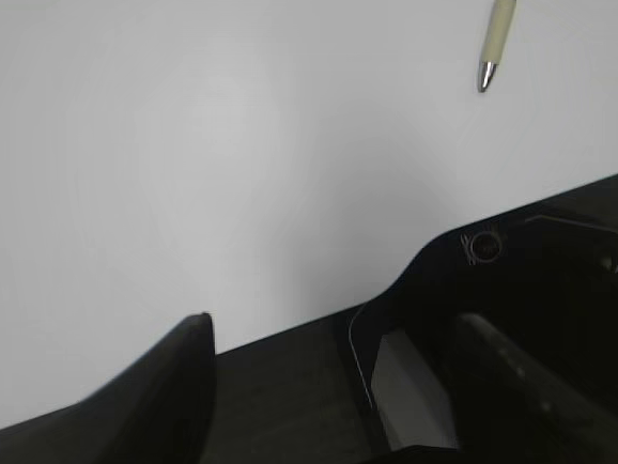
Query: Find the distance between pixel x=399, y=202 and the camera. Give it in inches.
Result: 11.9
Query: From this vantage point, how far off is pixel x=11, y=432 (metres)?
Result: 0.313
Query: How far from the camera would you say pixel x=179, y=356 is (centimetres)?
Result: 9.8
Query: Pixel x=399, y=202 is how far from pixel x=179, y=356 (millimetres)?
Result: 222
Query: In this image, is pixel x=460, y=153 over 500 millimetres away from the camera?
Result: No.
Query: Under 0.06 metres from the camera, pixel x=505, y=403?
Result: No.
